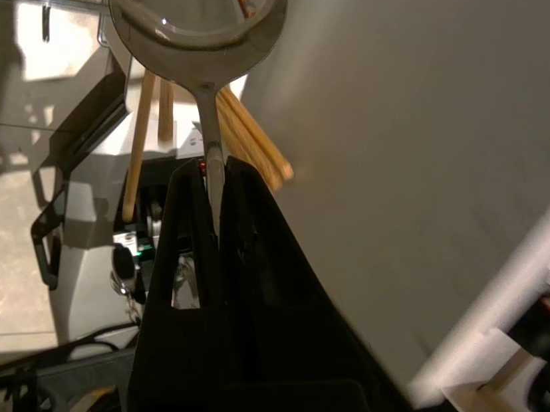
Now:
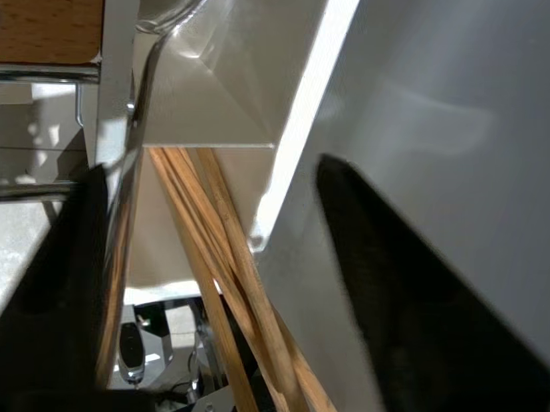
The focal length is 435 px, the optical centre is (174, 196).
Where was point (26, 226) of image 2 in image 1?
[15, 205]
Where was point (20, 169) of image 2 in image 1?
[15, 146]
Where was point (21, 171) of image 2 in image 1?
[15, 148]
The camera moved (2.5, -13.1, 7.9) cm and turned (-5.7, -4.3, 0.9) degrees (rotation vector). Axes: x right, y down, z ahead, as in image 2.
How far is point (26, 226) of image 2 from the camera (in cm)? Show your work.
Match in image 1: (15, 205)
Lens distortion: small
Without the rotation = (15, 205) rotated by (5.7, 4.3, -0.9) degrees = (51, 164)
Shift in y = 164 - 226 = -62 px
Pixels from centre = 164 - 196 = -32 px
Depth = (focal length * move down - pixels from centre * move ahead) / shift = (435 * (-13.1) - (-32) * 7.9) / (-62) = (-5698.5 - (-252.8)) / (-62) = -5445.7 / (-62) = 87.8 cm
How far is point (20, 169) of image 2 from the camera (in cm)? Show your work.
Match in image 1: (15, 146)
Lens distortion: small
Without the rotation = (15, 146) rotated by (5.7, 4.3, -0.9) degrees = (48, 106)
Shift in y = 106 - 169 = -63 px
Pixels from centre = 106 - 196 = -90 px
Depth = (focal length * move down - pixels from centre * move ahead) / shift = (435 * (-13.1) - (-90) * 7.9) / (-63) = (-5698.5 - (-711)) / (-63) = -4987.5 / (-63) = 79.2 cm
